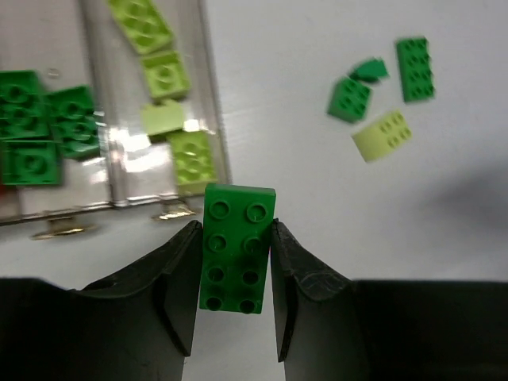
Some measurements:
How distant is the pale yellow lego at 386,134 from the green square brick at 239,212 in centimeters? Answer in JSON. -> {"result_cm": 22.1}
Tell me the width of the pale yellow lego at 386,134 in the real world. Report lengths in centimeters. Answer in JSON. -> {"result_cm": 3.3}
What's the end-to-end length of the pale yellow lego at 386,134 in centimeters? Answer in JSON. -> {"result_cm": 5.1}
